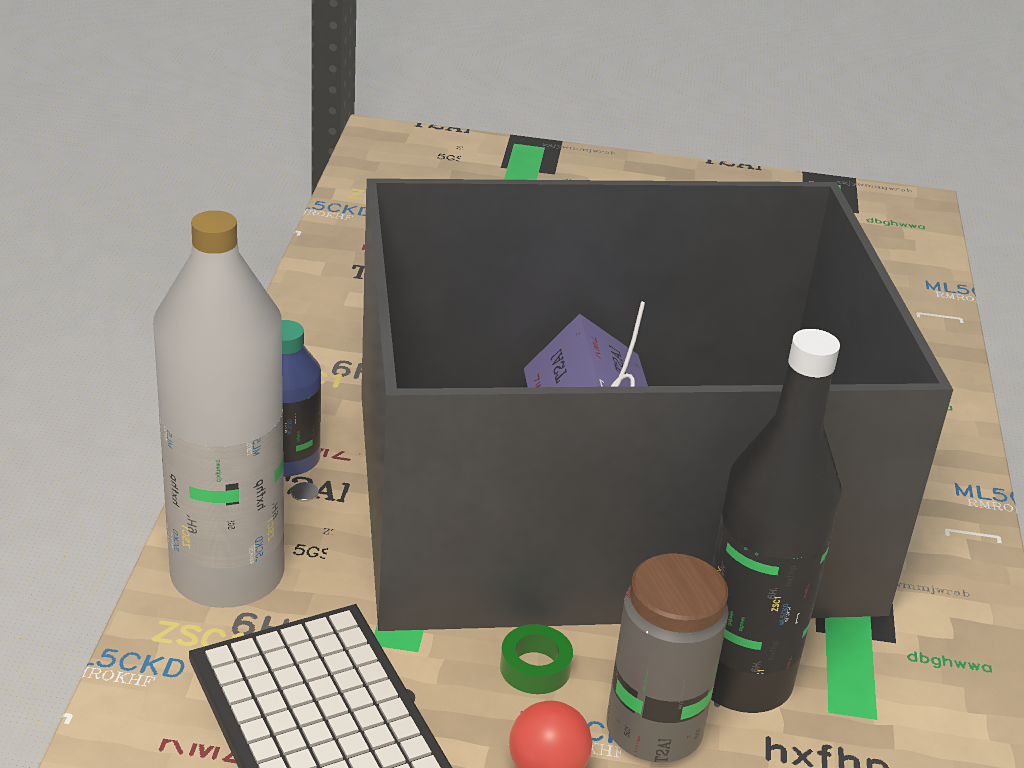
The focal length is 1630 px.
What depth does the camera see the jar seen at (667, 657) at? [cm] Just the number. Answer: 107.6
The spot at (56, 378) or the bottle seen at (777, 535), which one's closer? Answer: bottle seen at (777, 535)
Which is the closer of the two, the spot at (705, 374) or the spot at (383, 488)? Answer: spot at (383, 488)
